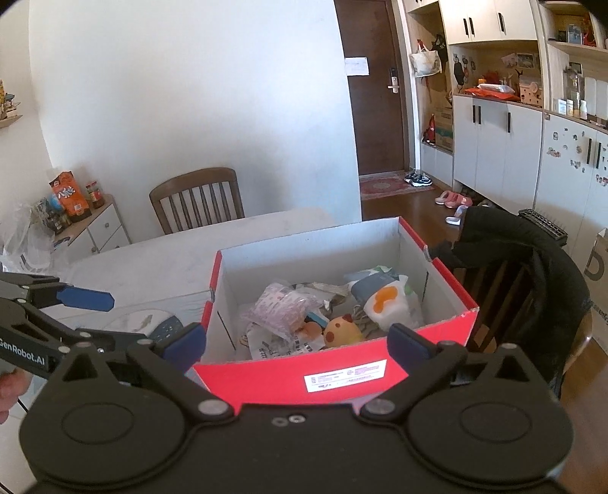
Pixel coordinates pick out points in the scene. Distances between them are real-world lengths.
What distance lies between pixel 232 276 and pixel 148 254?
0.389m

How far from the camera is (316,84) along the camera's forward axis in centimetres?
112.3

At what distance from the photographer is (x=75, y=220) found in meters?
1.066

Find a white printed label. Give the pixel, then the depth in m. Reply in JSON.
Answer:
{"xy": [344, 375], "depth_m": 0.253}

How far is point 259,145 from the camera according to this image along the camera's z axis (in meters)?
1.255

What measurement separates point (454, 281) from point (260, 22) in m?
1.311

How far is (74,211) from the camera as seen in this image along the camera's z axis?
3.438ft

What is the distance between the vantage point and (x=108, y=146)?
3.626 ft

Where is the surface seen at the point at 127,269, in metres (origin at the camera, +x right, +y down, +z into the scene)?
(-0.438, 0.025, 0.631)

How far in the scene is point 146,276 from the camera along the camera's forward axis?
0.592m

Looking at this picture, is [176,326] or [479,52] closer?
[176,326]

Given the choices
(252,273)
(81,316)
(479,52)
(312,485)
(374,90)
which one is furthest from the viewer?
(374,90)

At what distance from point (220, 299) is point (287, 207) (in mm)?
1129

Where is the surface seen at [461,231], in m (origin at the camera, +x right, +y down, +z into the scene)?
(0.400, -0.068, 0.610)

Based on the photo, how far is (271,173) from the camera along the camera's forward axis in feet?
4.384

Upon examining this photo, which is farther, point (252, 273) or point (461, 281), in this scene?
point (461, 281)

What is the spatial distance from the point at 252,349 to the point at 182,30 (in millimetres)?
1360

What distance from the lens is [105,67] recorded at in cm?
88.1
